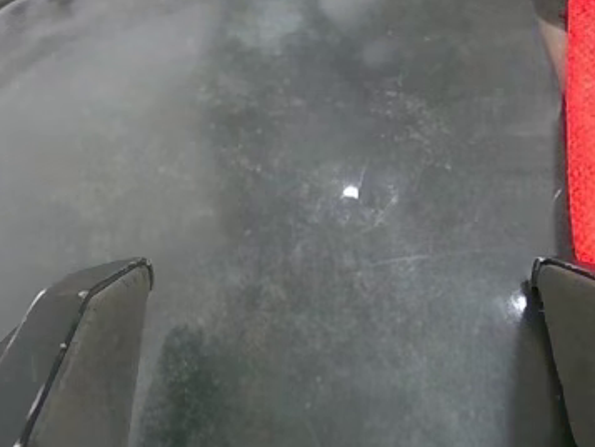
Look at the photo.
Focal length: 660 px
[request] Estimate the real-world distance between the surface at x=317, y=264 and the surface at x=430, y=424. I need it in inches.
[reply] 1.3 in
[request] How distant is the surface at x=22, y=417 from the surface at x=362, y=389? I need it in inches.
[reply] 2.3 in
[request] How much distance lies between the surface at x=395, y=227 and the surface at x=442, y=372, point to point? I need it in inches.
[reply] 1.1 in
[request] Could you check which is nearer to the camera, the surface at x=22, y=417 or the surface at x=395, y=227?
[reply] The surface at x=22, y=417
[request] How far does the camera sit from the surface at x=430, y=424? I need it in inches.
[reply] 4.0 in
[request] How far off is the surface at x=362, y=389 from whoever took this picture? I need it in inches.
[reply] 4.2 in
